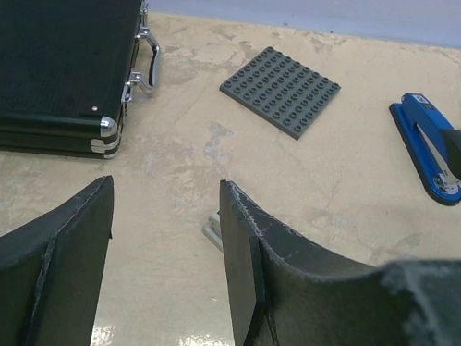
[request] would 10 cm of forward travel leave the gripper short of the grey studded baseplate near (277, 88)
True or false?
[reply] true
[request] Along the approach direction, how far must the gripper still advance to reach the blue stapler near (442, 151)?
[reply] around 17.2 cm
[request] The black case near (39, 80) is to the right of the end effector, true? True or false?
[reply] false
[request] How far do the fingertips need to slide left or right to match up with the blue stapler near (442, 151)?
[reply] 30.5 cm to the right
[request] gripper to the grey studded baseplate near (277, 88): go left or go right?
[reply] right
